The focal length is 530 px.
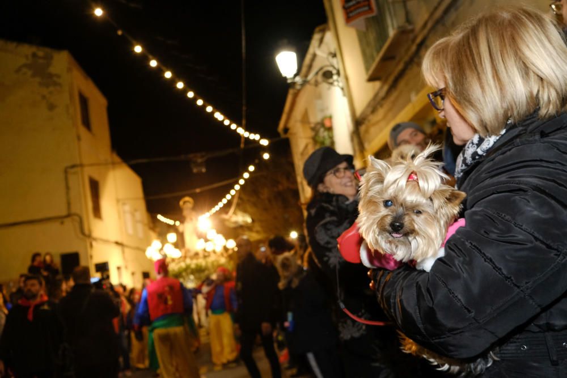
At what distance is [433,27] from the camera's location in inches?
367

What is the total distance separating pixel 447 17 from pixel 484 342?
836 centimetres

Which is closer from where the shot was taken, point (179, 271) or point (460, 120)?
point (460, 120)

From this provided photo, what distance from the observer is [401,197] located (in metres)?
1.96

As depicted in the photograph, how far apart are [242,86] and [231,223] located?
21.6 m

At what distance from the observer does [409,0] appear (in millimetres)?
10477

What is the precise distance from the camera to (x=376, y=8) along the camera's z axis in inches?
438

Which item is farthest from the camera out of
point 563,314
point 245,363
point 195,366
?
point 195,366

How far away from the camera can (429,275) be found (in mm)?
1540

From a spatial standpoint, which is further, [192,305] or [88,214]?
[88,214]

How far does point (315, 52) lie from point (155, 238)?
26.6 meters

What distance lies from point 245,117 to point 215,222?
84.2 ft

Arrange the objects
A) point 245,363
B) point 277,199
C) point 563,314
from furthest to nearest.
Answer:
1. point 277,199
2. point 245,363
3. point 563,314

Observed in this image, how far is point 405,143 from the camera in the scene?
5.20 meters

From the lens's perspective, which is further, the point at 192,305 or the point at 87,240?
the point at 87,240

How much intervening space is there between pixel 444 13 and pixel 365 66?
402cm

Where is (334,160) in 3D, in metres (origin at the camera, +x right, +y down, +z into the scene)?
(0.39, -0.22, 4.06)

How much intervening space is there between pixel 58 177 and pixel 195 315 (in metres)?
10.4

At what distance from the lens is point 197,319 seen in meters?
25.6

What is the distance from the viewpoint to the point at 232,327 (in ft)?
44.0

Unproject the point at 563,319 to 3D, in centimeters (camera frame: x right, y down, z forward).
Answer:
(80, 37, 151)

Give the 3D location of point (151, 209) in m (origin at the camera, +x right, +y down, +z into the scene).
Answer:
(-9.52, 1.51, 38.12)

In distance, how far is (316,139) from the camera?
20.0 m
